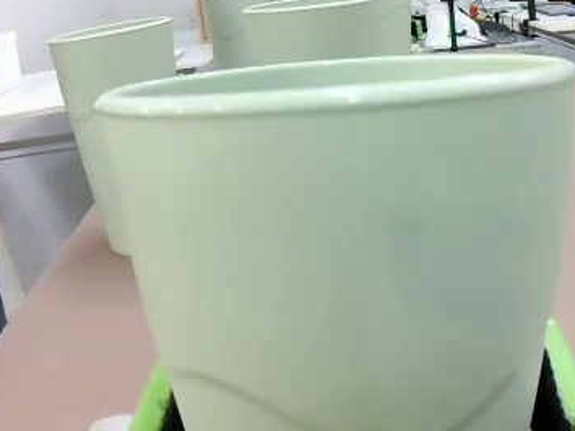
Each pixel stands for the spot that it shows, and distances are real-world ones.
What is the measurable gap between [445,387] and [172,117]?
0.167 ft

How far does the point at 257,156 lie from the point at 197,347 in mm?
32

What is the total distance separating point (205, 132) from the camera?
2.62 inches

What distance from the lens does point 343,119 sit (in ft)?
0.20

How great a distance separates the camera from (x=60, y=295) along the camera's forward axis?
1.232 feet

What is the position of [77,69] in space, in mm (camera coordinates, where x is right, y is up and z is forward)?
(-136, 92, 353)

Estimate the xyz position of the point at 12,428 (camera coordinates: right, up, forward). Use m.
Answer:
(-0.137, -0.107, 0.258)

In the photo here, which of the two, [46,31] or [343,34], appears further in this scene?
[46,31]

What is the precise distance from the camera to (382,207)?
0.07 meters

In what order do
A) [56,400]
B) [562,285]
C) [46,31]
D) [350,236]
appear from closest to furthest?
[350,236] < [56,400] < [562,285] < [46,31]

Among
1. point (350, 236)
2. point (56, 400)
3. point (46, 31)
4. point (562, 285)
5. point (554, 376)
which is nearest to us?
point (350, 236)

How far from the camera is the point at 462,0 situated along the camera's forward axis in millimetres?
2805

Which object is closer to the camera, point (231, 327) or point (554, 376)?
point (231, 327)

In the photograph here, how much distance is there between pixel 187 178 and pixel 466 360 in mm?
44

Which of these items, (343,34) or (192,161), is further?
(343,34)

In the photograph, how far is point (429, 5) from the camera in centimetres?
204.5

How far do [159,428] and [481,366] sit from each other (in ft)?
0.20

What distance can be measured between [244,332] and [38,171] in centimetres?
244.7

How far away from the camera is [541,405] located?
0.11m

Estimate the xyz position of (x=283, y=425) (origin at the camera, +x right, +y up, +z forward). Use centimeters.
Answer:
(-0.1, -3.0, 8.1)

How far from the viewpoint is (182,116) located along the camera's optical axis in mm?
67

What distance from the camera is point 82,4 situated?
2932mm

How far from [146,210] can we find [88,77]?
1.020 ft
